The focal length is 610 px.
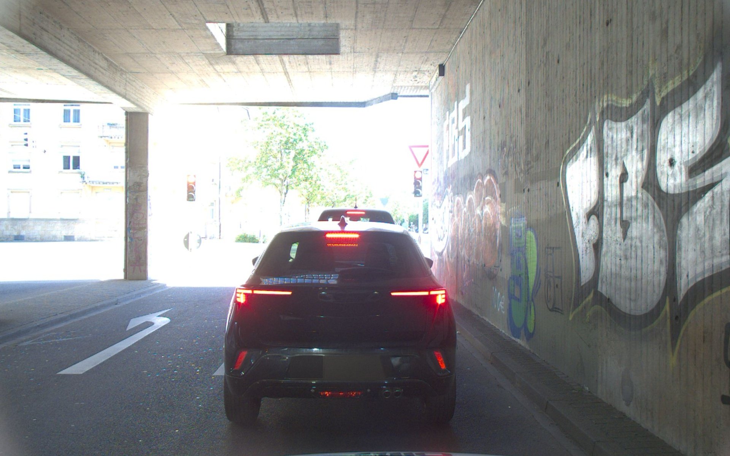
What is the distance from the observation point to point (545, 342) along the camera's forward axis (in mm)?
6770

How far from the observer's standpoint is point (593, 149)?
554 cm

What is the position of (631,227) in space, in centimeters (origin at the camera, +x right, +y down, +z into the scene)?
(204, 2, 482)

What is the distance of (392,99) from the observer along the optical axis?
16578mm

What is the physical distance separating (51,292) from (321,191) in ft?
188

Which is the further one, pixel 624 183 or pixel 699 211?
pixel 624 183

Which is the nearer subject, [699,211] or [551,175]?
[699,211]

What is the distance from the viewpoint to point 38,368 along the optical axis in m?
6.44

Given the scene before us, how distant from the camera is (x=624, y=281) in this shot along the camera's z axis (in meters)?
4.94

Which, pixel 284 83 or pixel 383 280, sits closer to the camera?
pixel 383 280

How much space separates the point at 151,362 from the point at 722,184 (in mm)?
5762

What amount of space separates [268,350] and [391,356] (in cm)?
87

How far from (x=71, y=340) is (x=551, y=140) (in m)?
6.39

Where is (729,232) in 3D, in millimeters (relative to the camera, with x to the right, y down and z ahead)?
(2080, 45, 3566)

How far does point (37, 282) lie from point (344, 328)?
14.6 m

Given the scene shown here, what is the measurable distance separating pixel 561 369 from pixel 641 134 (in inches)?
102

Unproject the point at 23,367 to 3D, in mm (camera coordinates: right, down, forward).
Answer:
(-3696, 1450, 6534)

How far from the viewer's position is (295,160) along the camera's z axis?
57146 millimetres

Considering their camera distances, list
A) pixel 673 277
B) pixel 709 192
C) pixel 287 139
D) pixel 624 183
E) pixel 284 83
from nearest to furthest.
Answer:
pixel 709 192
pixel 673 277
pixel 624 183
pixel 284 83
pixel 287 139

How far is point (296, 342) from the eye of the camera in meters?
4.27

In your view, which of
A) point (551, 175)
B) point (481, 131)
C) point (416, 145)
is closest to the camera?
point (551, 175)

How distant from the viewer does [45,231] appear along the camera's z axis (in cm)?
4675

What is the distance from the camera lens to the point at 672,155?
13.8 feet
